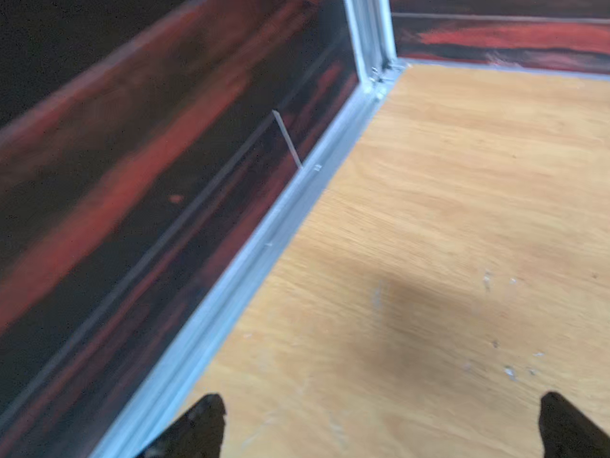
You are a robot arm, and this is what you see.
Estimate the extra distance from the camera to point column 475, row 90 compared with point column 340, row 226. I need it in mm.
48
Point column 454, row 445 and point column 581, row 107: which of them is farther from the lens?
point column 581, row 107
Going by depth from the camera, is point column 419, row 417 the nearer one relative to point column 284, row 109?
yes
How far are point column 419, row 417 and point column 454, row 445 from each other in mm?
24
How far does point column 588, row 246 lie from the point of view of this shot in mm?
200
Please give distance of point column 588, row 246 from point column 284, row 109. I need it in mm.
310
